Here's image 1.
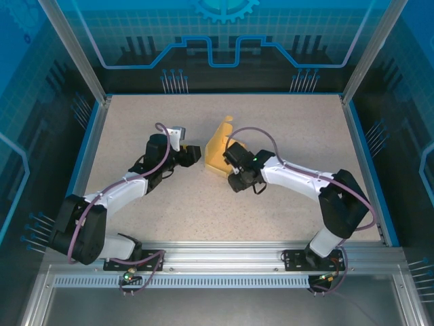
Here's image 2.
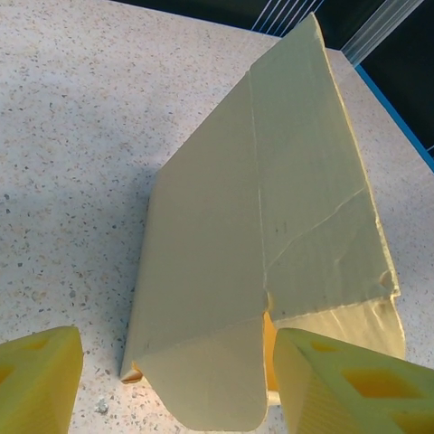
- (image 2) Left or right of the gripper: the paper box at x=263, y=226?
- right
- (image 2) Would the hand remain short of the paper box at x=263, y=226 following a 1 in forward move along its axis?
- yes
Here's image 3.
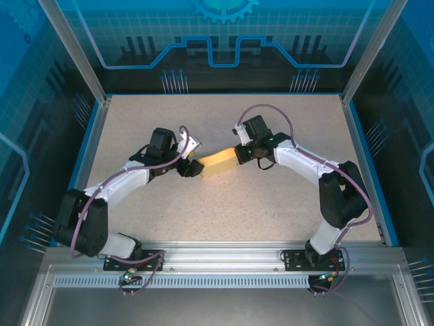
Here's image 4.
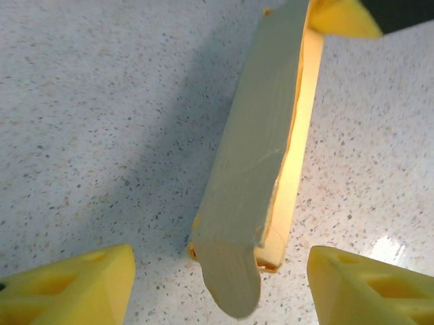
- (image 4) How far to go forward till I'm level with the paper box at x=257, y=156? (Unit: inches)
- approx. 1.4 in
